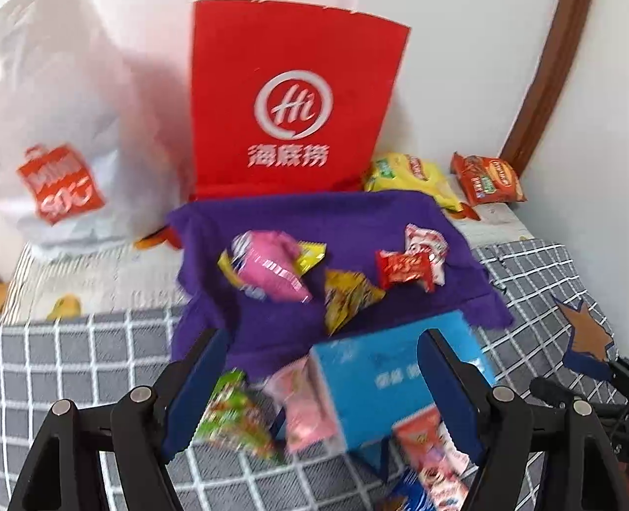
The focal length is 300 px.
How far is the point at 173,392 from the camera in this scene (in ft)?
0.23

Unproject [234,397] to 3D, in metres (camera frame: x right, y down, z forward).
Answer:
(-0.063, 0.112, 0.215)

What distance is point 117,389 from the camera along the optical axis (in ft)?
0.70

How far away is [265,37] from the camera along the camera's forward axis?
0.779 ft

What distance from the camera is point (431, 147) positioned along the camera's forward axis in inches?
21.86

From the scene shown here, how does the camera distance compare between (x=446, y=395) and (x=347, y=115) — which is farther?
(x=347, y=115)

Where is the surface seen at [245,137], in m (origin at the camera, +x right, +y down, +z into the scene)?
(-0.079, -0.133, 0.321)

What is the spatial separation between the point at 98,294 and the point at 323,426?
271 millimetres

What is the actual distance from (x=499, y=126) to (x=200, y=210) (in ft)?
2.16

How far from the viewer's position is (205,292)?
0.25 m

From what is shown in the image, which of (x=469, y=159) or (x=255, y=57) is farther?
(x=469, y=159)

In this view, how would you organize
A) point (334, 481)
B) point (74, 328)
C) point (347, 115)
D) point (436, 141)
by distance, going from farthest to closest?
point (436, 141), point (347, 115), point (74, 328), point (334, 481)

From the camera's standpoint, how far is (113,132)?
0.22 metres

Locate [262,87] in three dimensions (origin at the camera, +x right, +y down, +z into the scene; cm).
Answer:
(-5.5, -17.5, 28.0)

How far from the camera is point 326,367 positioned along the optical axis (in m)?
0.22

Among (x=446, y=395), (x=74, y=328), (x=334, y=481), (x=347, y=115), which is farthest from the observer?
(x=347, y=115)

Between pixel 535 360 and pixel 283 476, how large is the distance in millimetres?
329

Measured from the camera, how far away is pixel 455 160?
0.57 m

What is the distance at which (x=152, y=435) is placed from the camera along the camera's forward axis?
5.8 cm

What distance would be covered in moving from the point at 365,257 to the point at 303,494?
0.28 metres

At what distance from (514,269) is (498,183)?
0.763 feet

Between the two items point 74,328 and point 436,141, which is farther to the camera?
point 436,141

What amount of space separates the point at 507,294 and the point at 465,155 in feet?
1.22
